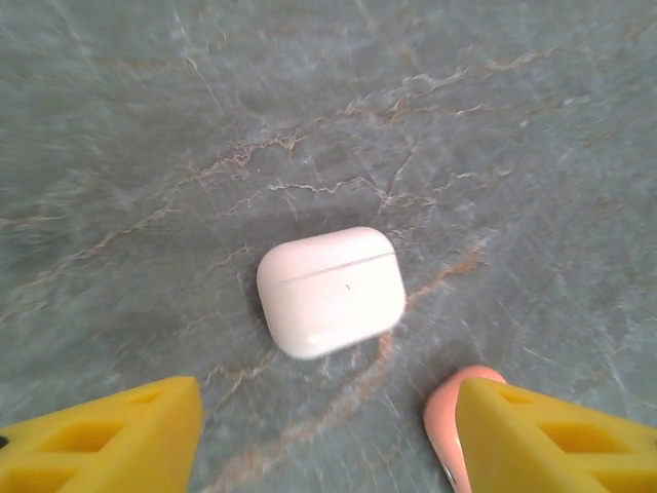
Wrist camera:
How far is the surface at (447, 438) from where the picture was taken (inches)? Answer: It's 6.4 in away.
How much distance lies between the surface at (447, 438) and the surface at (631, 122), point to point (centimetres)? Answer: The distance is about 29.1 cm.
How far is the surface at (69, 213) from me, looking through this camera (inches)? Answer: Roughly 5.4 in from the viewpoint.
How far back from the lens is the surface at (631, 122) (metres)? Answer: I'd say 0.306 m.
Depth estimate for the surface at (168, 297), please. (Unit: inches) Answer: Roughly 5.7 in.
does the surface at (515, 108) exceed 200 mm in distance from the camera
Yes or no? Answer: yes
